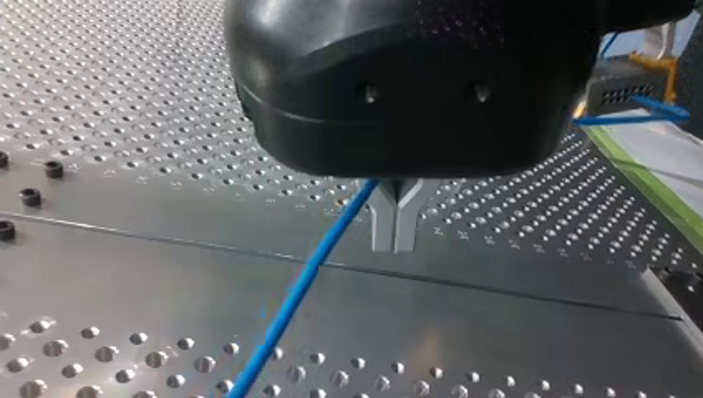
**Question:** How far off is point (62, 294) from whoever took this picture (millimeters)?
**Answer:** 230 millimeters

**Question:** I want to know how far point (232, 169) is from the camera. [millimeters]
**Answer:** 354 millimeters

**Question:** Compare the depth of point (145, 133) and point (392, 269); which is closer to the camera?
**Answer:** Point (392, 269)

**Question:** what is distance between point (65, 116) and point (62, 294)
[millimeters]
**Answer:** 175 millimeters

